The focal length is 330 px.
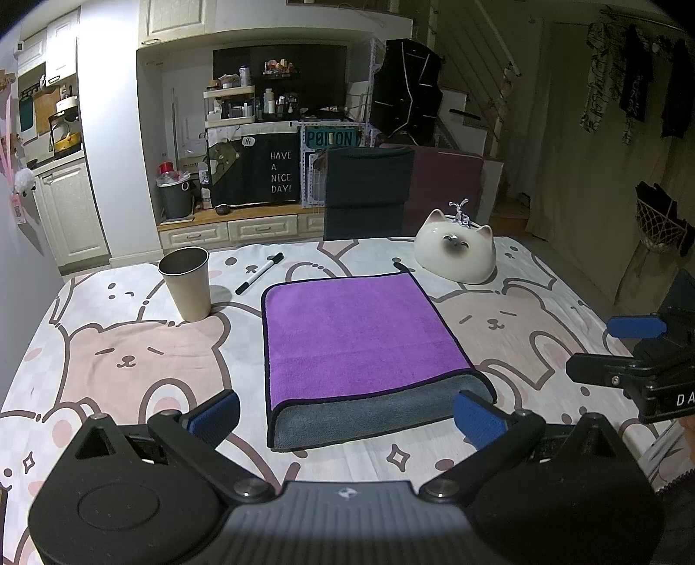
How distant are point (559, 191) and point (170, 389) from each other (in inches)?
127.66

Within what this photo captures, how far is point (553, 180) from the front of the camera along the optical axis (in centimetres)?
242.0

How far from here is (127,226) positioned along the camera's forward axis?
1.805m

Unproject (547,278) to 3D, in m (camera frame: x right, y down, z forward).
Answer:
(0.485, -0.094, 0.677)

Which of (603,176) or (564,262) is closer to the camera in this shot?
(603,176)

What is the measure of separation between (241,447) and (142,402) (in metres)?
0.162

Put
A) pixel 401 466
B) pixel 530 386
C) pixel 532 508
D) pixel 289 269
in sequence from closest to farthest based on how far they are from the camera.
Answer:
pixel 532 508, pixel 401 466, pixel 530 386, pixel 289 269

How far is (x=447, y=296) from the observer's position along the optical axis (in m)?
0.592

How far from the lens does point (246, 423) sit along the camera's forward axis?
367mm

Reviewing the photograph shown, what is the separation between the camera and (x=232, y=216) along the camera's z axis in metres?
2.026

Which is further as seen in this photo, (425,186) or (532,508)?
(425,186)

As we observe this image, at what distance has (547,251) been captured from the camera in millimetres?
2511

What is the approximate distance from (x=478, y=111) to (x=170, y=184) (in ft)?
7.229

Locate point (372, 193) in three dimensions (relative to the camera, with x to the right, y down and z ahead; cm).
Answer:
(10.7, -51.8, 128.7)

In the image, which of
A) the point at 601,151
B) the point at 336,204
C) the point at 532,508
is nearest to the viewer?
the point at 532,508

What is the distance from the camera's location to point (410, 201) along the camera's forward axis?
6.604 feet

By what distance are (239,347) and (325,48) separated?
2.317 m

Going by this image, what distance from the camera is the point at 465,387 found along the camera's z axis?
0.407 metres

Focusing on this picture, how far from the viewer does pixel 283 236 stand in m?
2.188

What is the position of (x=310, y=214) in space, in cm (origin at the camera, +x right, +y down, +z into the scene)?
(-24.6, -69.8, 213.4)

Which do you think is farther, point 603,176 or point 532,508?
point 603,176

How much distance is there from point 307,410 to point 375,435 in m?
0.086

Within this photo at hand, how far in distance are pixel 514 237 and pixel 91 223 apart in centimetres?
346.7
